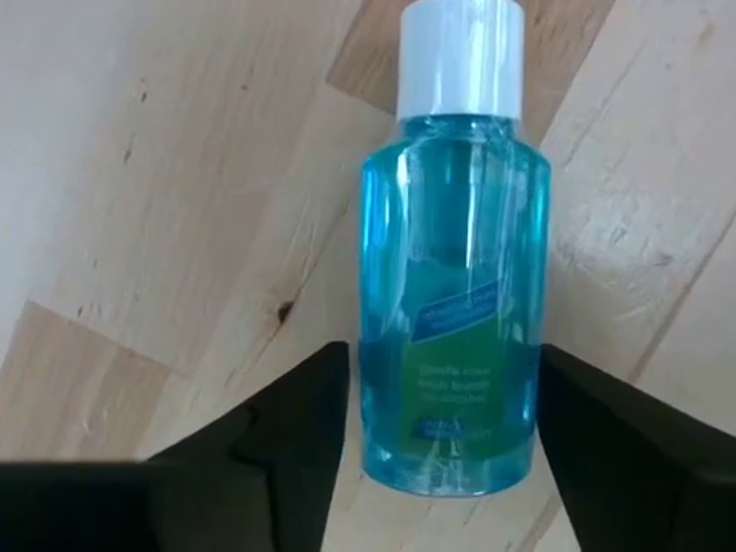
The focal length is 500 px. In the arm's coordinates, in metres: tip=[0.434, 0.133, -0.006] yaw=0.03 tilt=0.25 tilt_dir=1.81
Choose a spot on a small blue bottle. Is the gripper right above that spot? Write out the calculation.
Small blue bottle: at (456, 313)
Where the gripper would land: (441, 362)
Error right in the picture ≈ 0.001 m
Error up in the picture ≈ 0.015 m
Picture right, in the arm's axes = (cos(yaw), sin(yaw)) = (cos(0.03), sin(0.03)) = (1.000, 0.030)
Picture up, in the arm's axes = (-sin(yaw), cos(yaw)) = (-0.030, 1.000)
Move = error right × picture right + error up × picture up = 0.001 × (1.000, 0.030) + 0.015 × (-0.030, 1.000) = (0.001, 0.015) m
Goal = tip + move = (0.434, 0.133) + (0.001, 0.015) = (0.435, 0.148) m
Distance to move = √(0.001² + 0.015²) = 0.015 m
Lined up (within 0.02 m)? 0.015 < 0.02, so yes
